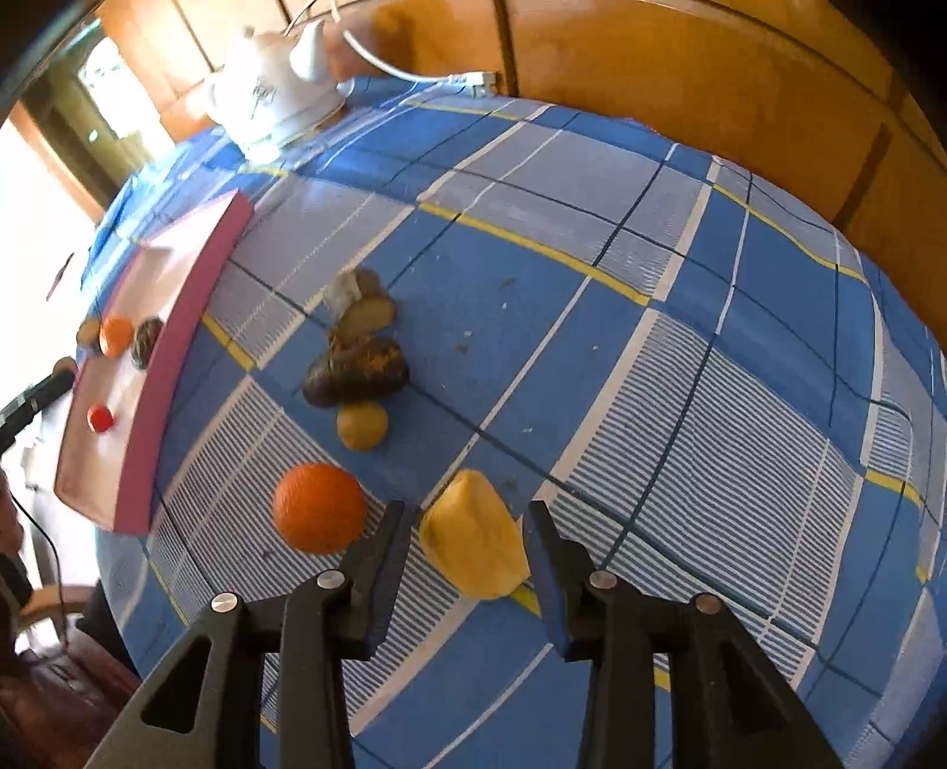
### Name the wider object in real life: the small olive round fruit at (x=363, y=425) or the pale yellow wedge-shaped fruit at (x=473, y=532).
the pale yellow wedge-shaped fruit

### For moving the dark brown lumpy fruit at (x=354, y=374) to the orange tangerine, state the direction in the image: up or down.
down

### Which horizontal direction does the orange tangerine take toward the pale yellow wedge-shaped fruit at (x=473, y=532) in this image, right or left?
right

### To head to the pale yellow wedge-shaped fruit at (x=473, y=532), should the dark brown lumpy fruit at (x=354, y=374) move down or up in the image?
down

